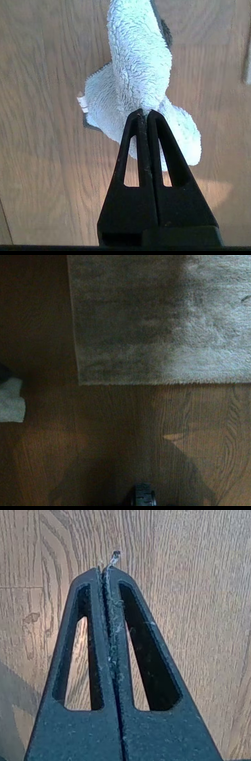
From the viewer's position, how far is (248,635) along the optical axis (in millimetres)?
511

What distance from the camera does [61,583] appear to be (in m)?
0.461

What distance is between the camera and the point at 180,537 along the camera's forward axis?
0.445 metres

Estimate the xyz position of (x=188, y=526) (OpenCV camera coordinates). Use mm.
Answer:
(66, -117, 440)

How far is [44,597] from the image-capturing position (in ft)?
1.533

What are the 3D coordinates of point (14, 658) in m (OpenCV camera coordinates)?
(-0.140, 0.029, 0.504)

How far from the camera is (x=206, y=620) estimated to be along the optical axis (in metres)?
0.497

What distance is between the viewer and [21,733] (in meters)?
0.564

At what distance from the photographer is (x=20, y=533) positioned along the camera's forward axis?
1.406 ft

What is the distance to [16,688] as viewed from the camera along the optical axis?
0.527m

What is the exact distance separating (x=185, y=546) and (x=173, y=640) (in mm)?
118

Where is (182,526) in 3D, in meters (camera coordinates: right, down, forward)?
(0.059, -0.116, 0.440)

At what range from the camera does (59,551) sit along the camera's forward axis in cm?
44.2
